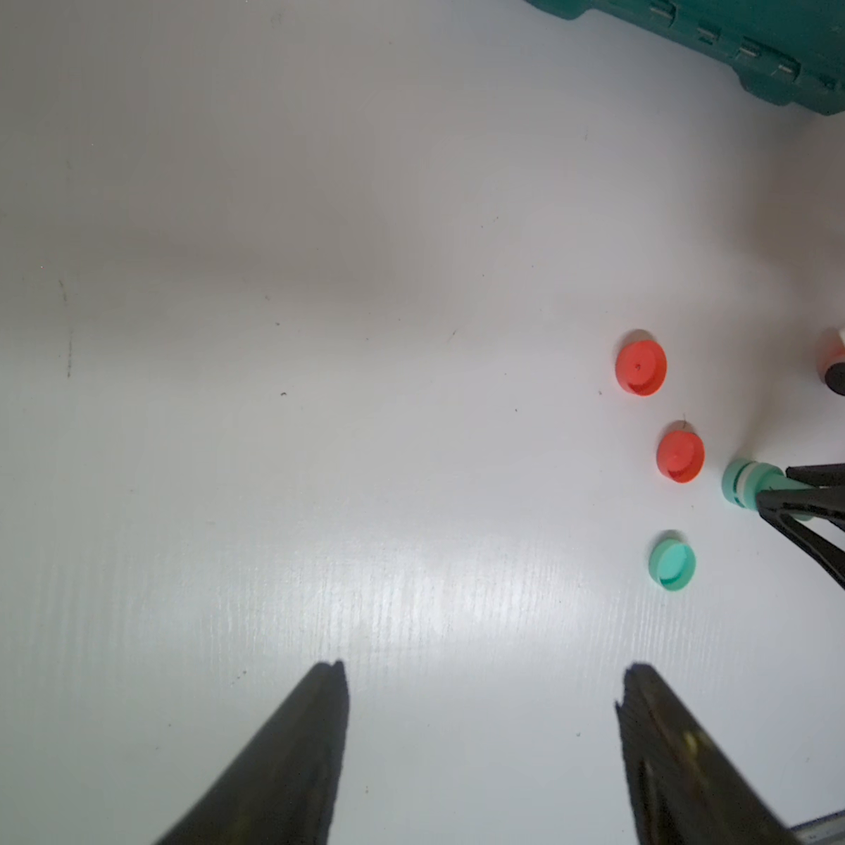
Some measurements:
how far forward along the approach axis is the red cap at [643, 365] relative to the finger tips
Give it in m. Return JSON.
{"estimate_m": 0.167}
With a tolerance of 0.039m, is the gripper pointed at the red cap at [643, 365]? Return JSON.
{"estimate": false}
